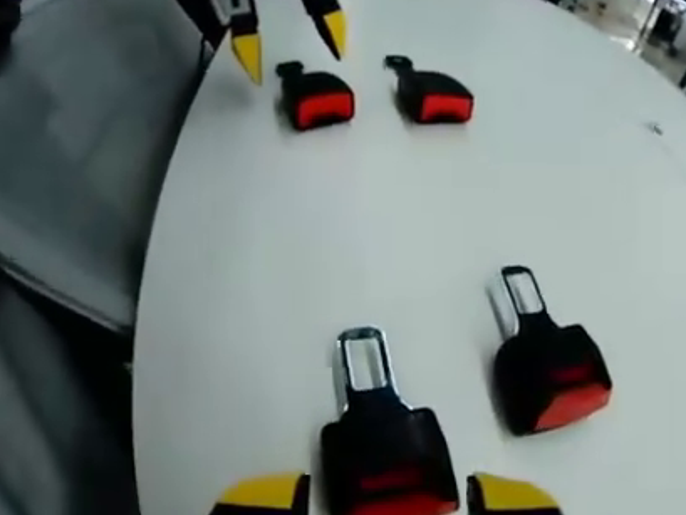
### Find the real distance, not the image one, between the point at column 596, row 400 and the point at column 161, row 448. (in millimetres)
~203 millimetres

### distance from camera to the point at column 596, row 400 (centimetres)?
~11.8 centimetres

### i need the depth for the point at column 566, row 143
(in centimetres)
~27.9 centimetres

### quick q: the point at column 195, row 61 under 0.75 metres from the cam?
yes

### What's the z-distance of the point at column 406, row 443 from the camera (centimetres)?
~11.1 centimetres

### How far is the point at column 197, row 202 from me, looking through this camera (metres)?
~0.227 metres

